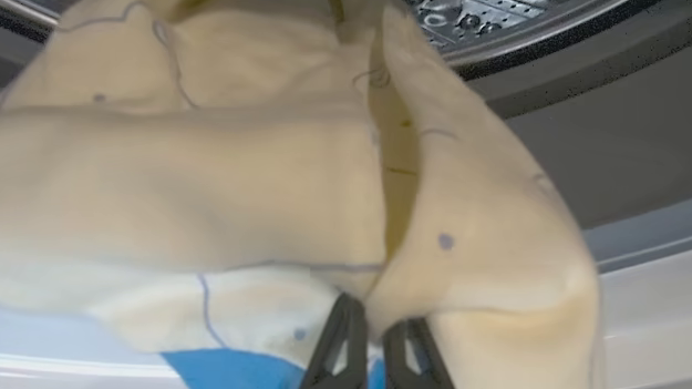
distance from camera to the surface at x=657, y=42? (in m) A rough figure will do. 0.14 m
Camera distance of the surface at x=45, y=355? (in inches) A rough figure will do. 8 in
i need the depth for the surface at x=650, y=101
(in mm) 133 mm
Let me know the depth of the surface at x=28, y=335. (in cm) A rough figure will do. 19 cm
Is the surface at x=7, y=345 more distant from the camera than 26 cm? no
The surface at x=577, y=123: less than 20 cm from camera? yes
